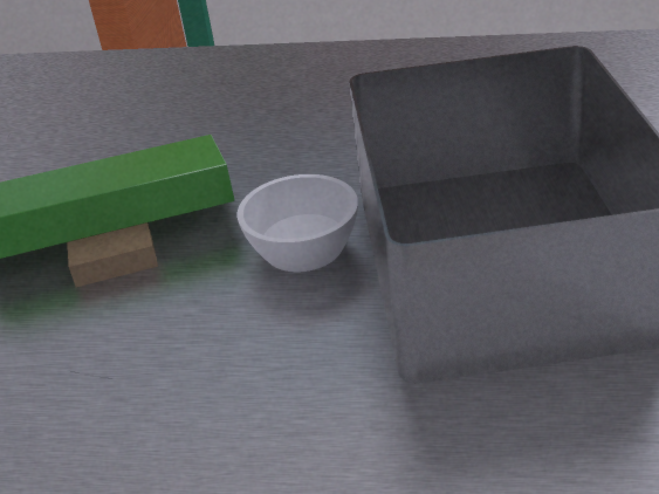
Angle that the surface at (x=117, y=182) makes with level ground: 13 degrees
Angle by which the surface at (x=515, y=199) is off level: 0 degrees
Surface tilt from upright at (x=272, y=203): 19 degrees
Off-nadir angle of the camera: 54 degrees
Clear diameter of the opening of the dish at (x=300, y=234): 6.3 cm
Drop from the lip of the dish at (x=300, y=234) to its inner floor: 2.2 cm
